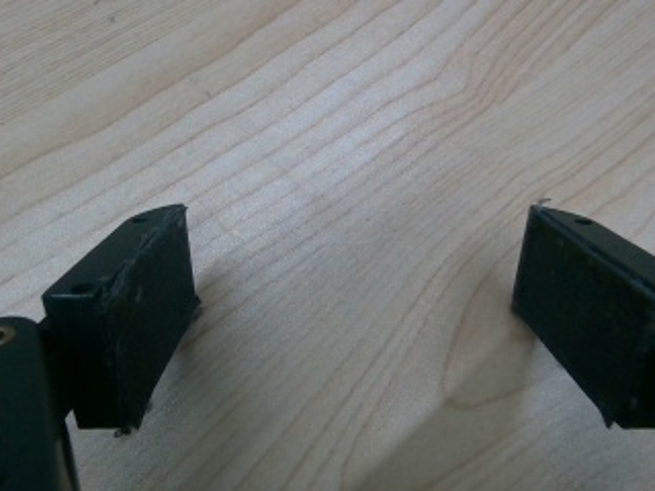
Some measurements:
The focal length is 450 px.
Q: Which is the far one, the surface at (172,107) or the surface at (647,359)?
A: the surface at (172,107)
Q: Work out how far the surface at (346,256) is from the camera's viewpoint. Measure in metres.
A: 0.110 m
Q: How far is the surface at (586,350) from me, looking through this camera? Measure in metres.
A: 0.076 m
